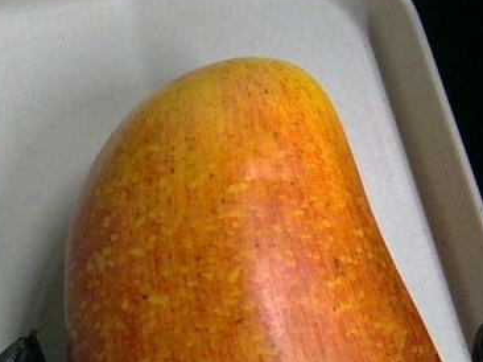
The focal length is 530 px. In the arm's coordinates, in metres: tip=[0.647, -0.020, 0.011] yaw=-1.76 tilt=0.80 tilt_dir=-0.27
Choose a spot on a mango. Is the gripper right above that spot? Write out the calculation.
Mango: at (261, 324)
Where the gripper would land: (254, 348)
Offset right in the image: about -0.003 m
Offset up in the image: about 0.001 m
Image right, in the arm's axes = (cos(yaw), sin(yaw)) = (cos(-1.76), sin(-1.76)) = (-0.188, -0.982)
Image up, in the arm's axes = (-sin(yaw), cos(yaw)) = (0.982, -0.188)
Move = offset right * image right + offset up * image up = -0.003 * (-0.188, -0.982) + 0.001 * (0.982, -0.188) = (0.002, 0.003) m
Goal = tip + move = (0.647, -0.020) + (0.002, 0.003) = (0.649, -0.017) m
Distance to move = sqrt(0.002^2 + 0.003^2) = 0.004 m
Lined up (within 0.02 m)? 0.004 < 0.02, so yes
